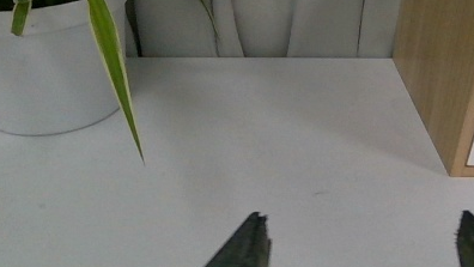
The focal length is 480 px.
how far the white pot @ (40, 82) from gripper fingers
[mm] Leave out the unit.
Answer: 419
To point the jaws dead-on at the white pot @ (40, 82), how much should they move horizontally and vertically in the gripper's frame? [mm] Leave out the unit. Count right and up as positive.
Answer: [-253, -104]
